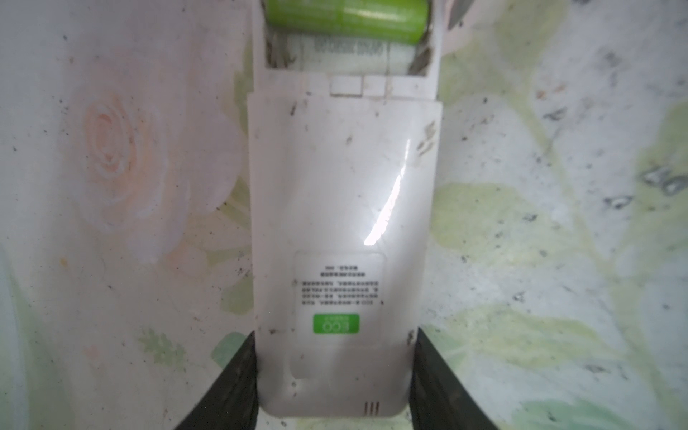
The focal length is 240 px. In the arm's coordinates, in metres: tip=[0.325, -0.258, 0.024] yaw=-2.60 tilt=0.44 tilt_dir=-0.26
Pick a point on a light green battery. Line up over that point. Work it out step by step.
Light green battery: at (335, 20)
Spot straight below the gripper: (333, 346)
Error right in the image ≈ 0.004 m
Error up in the image ≈ 0.102 m
Image right, in the arm's axes = (cos(yaw), sin(yaw)) = (cos(-2.60), sin(-2.60)) = (-0.857, -0.516)
Image up, in the arm's axes = (-sin(yaw), cos(yaw)) = (0.516, -0.857)
Move = error right × image right + error up × image up = 0.004 × (-0.857, -0.516) + 0.102 × (0.516, -0.857) = (0.049, -0.089) m
Goal = tip + move = (0.325, -0.258) + (0.049, -0.089) = (0.374, -0.347) m
Distance to move = √(0.049² + (-0.089)²) = 0.102 m
Lined up to begin with (within 0.02 m)? 0.102 ≥ 0.02, so no
